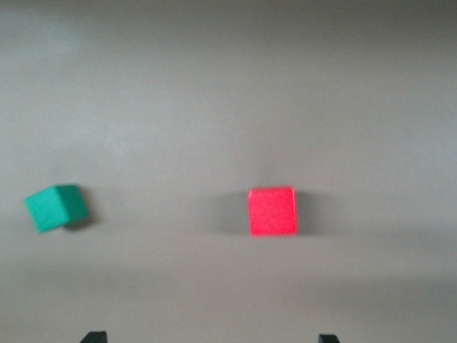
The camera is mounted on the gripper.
Operator: how wide the block at pixel [271, 204] is?
[1] 0.081 m
[2] 0.056 m
[3] 0.118 m
Robot: [2] 0.056 m
Operator: What's the depth of the block at pixel [271, 204] in this frame?
[1] 0.599 m
[2] 0.416 m
[3] 0.201 m
[4] 0.289 m
Robot: [2] 0.416 m
